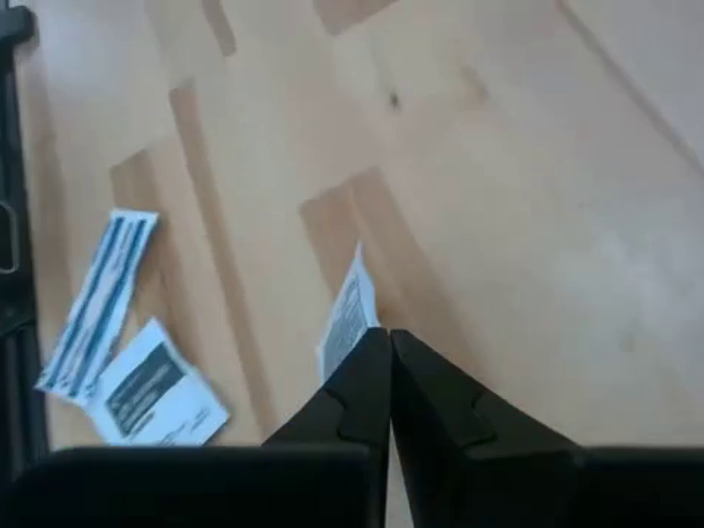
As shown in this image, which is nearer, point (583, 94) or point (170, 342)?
point (583, 94)

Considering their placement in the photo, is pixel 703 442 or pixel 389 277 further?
pixel 389 277

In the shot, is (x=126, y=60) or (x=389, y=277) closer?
(x=389, y=277)

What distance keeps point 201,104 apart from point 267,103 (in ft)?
0.12

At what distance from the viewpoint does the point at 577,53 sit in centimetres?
17.8

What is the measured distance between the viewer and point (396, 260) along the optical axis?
0.578 feet

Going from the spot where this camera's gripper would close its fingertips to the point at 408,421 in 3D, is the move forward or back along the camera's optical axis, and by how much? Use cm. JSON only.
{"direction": "back", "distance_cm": 2.6}

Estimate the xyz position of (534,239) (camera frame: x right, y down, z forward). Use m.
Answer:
(0.062, -0.008, 0.162)

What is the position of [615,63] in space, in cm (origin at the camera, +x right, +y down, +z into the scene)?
(9.5, -7.2, 17.2)

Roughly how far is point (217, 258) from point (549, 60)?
153mm

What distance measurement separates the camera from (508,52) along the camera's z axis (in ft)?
0.62

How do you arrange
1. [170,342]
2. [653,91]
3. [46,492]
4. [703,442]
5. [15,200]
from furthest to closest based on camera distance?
1. [15,200]
2. [170,342]
3. [653,91]
4. [703,442]
5. [46,492]

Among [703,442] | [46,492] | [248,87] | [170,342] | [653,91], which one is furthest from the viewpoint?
[248,87]

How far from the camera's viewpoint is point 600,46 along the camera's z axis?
17.6cm

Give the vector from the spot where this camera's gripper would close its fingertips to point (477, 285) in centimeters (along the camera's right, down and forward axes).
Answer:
(3.3, -1.2, 5.5)

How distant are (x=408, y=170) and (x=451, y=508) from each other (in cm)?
14.1

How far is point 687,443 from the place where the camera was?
132 millimetres

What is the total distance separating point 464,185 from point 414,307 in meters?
0.05

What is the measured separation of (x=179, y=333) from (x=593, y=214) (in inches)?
6.44

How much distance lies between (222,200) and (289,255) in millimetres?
46

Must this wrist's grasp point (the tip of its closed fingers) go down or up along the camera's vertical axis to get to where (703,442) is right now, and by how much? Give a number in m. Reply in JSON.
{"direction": "down", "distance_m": 0.030}

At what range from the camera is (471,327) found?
0.524 feet

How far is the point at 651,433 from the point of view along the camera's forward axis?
0.14m

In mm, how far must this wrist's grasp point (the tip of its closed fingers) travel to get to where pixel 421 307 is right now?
61

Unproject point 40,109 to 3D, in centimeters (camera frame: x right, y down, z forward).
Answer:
(-18.5, -9.2, 27.8)

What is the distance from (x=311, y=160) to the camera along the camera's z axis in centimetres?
20.3

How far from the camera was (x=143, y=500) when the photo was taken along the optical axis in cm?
3.6
